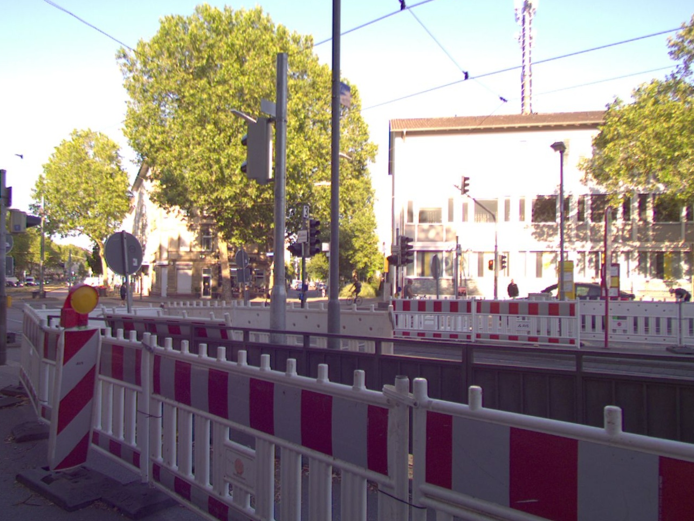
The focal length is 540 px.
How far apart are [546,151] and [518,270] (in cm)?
870

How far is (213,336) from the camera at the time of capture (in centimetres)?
531

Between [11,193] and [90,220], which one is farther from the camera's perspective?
[90,220]

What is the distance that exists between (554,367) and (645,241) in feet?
103

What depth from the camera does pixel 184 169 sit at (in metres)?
37.8

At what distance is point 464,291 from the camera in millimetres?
36405

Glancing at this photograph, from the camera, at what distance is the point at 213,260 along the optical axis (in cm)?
5225

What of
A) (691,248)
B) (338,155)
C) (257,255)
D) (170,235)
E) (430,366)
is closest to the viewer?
(338,155)

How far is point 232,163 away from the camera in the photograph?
34.0 meters

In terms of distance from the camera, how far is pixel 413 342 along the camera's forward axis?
4222 mm

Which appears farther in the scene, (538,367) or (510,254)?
(510,254)

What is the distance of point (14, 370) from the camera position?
326 inches

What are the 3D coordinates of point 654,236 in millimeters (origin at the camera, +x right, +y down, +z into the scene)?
(19995, -1471, 38253)

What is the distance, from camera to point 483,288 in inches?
1528

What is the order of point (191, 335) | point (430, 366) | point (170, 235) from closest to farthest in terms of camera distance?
point (191, 335) < point (430, 366) < point (170, 235)

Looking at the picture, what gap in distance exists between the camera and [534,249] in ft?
127

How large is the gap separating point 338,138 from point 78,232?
63.2 meters

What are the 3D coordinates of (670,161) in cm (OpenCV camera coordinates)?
(1582, -473, 2899)

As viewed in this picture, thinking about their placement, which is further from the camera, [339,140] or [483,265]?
[483,265]

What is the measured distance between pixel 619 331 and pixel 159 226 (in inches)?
1872

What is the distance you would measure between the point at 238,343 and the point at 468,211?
35513mm

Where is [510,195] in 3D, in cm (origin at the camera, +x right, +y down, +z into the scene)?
(1106, -433, 3878)

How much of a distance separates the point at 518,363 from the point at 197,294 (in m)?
44.5
